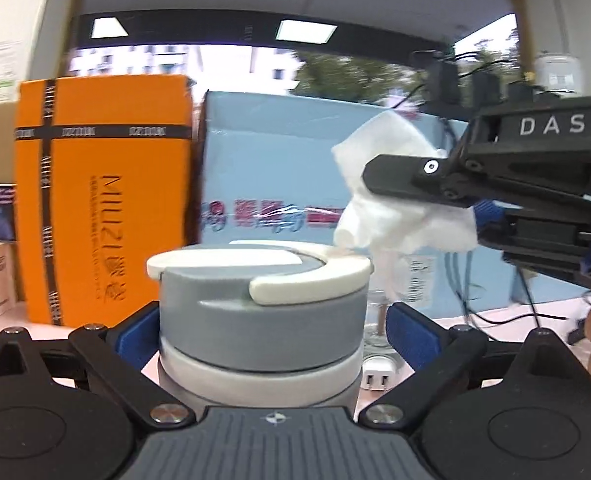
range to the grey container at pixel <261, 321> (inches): 4.1
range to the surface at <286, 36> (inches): 141.5
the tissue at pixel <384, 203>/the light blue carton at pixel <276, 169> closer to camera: tissue
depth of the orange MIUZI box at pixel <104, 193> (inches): 14.2
